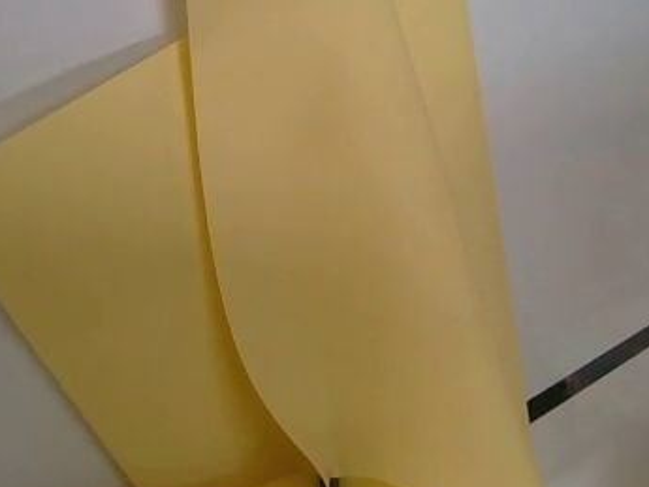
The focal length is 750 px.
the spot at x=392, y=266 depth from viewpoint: 3.8 inches
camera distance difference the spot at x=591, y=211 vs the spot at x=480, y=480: 0.9 inches
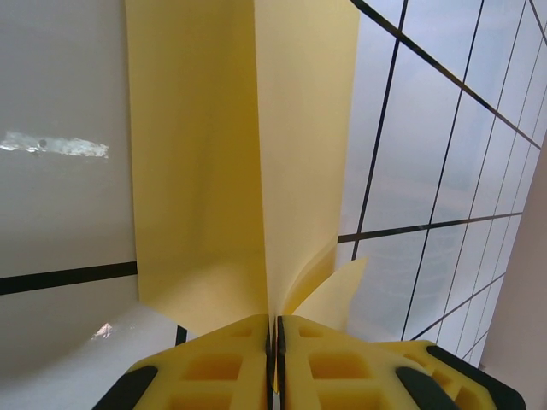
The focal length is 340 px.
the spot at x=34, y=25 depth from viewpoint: 2.6 inches
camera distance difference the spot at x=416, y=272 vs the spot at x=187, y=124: 6.2 inches
